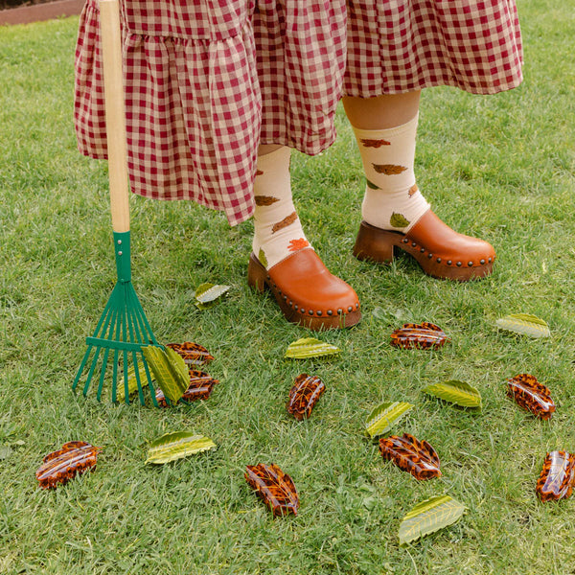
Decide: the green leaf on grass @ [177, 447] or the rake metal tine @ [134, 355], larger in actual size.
The rake metal tine.

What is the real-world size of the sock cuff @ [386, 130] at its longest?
0.10m.

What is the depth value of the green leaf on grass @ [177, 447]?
1.31m.

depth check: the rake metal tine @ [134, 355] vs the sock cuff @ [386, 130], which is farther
The sock cuff.

